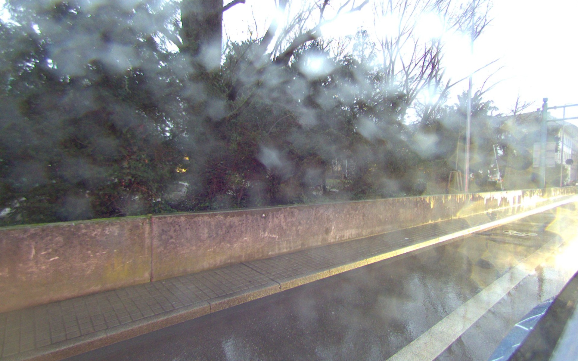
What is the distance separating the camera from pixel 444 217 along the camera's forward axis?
9.68 m

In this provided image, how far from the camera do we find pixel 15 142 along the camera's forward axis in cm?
439

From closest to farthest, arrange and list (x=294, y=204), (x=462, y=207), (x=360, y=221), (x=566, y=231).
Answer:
(x=360, y=221) < (x=294, y=204) < (x=566, y=231) < (x=462, y=207)

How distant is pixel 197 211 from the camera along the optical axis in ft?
20.7

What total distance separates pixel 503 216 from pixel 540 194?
11785 mm

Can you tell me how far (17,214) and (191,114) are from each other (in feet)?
12.2

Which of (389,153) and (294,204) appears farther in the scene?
(389,153)

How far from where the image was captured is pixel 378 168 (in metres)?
10.1

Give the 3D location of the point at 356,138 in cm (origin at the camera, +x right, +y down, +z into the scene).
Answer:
(205, -106, 857)

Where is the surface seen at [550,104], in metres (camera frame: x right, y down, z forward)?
(20.42, -5.36, 23.00)

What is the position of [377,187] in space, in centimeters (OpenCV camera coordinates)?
(290, 32, 935)

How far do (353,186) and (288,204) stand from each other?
9.91 feet

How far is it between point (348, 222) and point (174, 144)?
406 cm

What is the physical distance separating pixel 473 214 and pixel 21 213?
1293 cm

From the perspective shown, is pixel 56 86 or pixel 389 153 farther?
pixel 389 153

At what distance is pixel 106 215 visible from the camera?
5.40 meters

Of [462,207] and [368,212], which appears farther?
[462,207]

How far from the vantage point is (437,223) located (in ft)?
29.0

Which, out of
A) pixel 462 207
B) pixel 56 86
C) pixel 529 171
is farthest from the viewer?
pixel 529 171

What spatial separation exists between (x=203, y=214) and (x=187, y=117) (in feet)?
7.03

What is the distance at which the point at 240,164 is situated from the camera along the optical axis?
275 inches

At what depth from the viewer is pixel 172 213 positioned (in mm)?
6452

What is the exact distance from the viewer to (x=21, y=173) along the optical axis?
15.4 ft
